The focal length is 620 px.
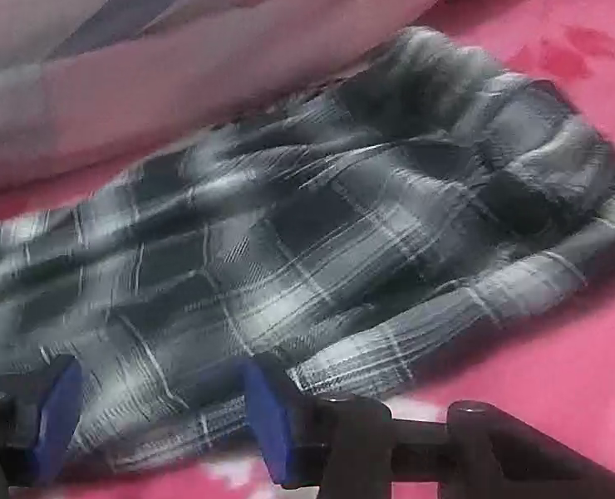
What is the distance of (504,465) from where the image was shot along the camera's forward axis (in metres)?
0.081

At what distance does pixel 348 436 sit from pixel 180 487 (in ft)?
0.341

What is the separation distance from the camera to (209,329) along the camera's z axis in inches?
8.09

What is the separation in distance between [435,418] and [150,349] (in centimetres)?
9.7

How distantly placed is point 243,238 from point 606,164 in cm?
14.8

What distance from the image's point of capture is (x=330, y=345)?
19.1 cm

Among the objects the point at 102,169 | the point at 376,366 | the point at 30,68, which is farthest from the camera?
the point at 102,169

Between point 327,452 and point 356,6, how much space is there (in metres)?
0.420

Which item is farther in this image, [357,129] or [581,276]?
[357,129]

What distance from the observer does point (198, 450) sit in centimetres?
17.9

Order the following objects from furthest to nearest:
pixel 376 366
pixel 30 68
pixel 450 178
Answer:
pixel 30 68
pixel 450 178
pixel 376 366

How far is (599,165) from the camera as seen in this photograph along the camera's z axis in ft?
0.673

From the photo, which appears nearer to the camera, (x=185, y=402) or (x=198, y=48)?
(x=185, y=402)

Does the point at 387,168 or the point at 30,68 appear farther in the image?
the point at 30,68

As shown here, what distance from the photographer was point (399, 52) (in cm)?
29.2

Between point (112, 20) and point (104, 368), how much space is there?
0.918 feet

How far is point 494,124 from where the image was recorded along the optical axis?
22.9 centimetres

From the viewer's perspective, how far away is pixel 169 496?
170 mm

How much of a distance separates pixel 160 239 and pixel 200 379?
4.59 inches

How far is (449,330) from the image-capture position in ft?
0.607

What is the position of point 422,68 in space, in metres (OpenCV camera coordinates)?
(0.056, -0.082, 0.278)

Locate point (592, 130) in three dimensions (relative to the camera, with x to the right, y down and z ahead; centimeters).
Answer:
(10.5, -4.1, 20.6)

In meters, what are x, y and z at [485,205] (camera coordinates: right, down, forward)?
(0.061, -0.014, 0.206)
